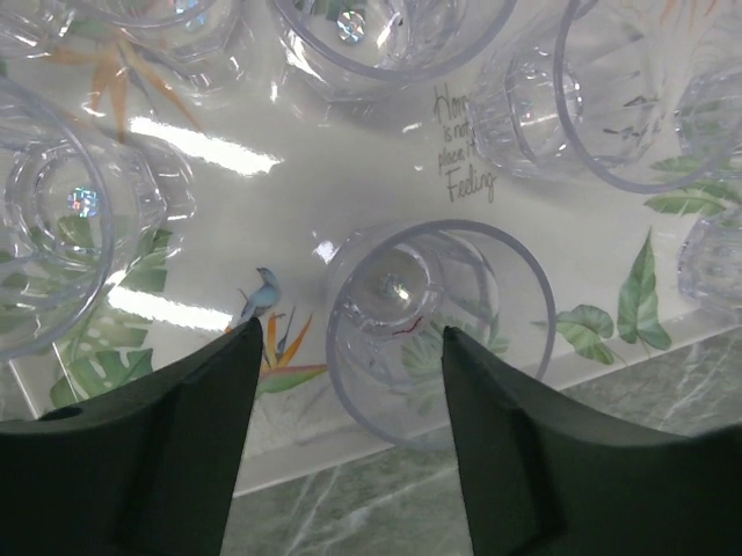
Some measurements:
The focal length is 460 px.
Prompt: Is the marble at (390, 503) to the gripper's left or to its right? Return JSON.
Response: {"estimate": "right"}

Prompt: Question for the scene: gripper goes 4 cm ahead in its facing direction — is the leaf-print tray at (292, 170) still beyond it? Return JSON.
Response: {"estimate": true}

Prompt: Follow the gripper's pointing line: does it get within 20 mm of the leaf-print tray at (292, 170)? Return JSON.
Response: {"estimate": false}

